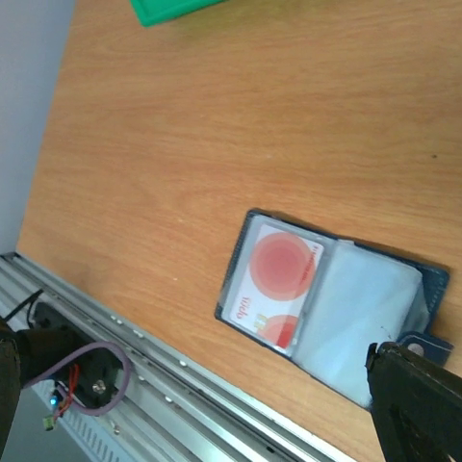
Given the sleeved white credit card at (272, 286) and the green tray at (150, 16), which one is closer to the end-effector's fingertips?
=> sleeved white credit card
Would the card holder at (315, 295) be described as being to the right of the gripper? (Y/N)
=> Y.
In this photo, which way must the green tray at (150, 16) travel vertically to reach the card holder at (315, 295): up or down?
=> down
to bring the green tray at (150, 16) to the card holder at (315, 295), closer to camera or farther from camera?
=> closer
